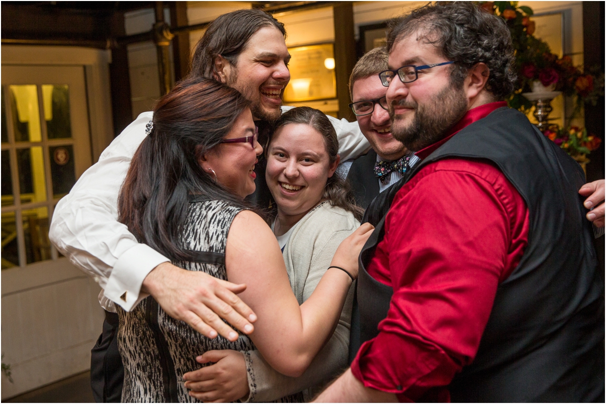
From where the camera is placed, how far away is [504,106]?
52.5 inches

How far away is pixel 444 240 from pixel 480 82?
0.47 m

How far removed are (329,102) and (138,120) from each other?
2260 millimetres

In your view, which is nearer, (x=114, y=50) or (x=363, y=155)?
(x=363, y=155)

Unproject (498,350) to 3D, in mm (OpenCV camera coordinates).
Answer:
(414, 314, 1147)

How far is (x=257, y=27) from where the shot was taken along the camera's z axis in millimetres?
2102

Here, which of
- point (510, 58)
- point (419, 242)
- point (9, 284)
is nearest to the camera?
point (419, 242)

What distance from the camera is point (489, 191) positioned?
3.57 feet

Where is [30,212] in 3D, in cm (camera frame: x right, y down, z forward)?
(-225, 9, 448)

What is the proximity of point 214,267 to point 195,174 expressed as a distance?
285 millimetres

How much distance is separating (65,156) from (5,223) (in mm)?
731

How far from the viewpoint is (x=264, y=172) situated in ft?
7.13

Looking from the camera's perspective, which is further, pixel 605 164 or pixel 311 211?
pixel 605 164

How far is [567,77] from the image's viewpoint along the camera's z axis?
10.1ft

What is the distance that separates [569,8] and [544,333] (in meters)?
2.75

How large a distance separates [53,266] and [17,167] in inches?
34.6

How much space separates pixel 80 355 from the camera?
4.75 metres

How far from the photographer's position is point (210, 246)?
4.14 feet

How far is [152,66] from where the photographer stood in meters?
4.64

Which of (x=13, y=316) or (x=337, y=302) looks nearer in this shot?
(x=337, y=302)

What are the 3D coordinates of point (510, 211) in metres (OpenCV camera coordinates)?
(0.43, 0.02, 1.11)

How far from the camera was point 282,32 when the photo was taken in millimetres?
2213

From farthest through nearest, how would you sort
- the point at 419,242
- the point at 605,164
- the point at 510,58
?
the point at 605,164 > the point at 510,58 > the point at 419,242
